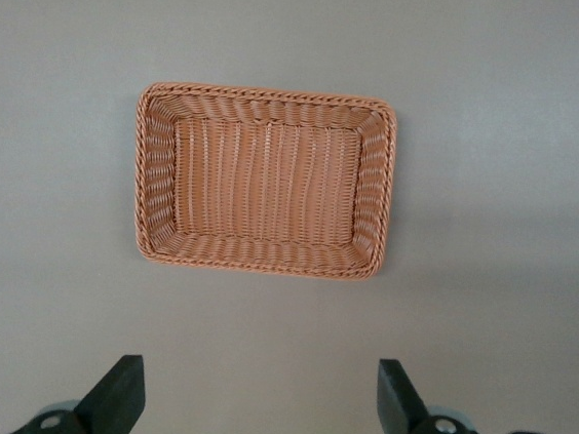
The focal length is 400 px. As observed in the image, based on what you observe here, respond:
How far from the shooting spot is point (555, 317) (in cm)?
61.2

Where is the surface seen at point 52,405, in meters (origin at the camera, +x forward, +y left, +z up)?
(0.645, 0.396, -0.315)

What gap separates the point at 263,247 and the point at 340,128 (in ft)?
0.684

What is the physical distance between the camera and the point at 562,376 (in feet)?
2.043

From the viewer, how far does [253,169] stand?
23.43 inches

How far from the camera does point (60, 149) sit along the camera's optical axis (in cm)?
59.7

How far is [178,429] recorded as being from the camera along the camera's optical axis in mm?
648

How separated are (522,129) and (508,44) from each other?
0.396ft

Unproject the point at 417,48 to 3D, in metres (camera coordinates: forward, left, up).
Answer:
(0.570, -0.181, 0.239)

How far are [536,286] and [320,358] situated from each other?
13.83 inches

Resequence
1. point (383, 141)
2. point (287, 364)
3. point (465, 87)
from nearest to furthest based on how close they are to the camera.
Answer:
point (383, 141) < point (465, 87) < point (287, 364)

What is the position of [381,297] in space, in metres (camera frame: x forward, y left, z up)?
(0.614, -0.142, -0.124)

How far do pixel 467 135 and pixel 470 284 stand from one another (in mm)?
225

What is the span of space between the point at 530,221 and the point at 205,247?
1.596 feet

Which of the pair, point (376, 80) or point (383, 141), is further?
point (376, 80)

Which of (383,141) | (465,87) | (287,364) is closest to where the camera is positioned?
(383,141)

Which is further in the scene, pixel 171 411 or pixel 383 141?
pixel 171 411

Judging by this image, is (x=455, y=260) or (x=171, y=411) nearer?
(x=455, y=260)

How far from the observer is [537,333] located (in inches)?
24.23

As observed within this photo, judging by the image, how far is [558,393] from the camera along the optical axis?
0.626m

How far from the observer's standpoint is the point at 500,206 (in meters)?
0.594

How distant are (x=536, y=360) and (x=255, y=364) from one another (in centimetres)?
44.7

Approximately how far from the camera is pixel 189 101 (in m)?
0.547
